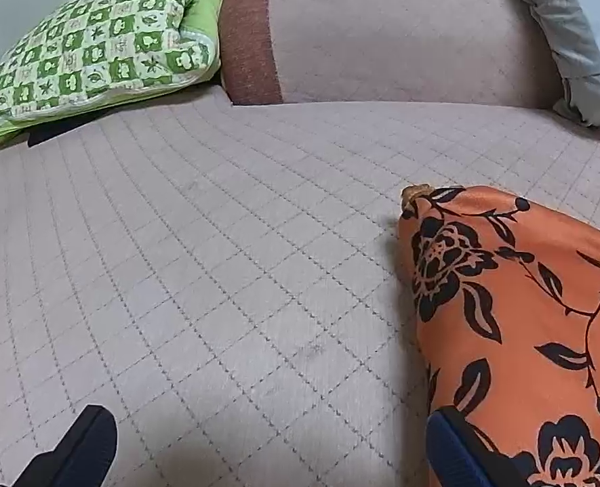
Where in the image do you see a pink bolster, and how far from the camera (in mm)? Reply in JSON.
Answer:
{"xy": [405, 34], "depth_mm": 543}

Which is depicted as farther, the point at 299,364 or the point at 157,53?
the point at 157,53

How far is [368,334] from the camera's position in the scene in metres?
0.261

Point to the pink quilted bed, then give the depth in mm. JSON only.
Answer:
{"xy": [168, 270], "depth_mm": 330}

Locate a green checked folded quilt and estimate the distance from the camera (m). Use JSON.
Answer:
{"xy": [94, 46], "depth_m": 0.549}

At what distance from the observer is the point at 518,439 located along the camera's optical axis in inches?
5.37

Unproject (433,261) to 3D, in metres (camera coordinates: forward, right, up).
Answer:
(0.232, 0.077, -0.009)

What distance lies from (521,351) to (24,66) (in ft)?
2.589

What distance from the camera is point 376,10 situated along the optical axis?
21.30 inches

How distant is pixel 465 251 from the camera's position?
0.735ft

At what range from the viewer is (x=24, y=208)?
18.05 inches

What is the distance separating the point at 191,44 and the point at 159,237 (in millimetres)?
360

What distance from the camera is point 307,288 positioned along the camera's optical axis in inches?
11.76

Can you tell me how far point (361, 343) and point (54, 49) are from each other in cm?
67.3

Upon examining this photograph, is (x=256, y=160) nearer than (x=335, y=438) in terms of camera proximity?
No

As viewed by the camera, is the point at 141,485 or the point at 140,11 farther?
the point at 140,11

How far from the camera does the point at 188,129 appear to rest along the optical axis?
557 mm

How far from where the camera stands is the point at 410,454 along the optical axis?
195 mm

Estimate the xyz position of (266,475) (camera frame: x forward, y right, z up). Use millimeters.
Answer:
(193, -16, -121)
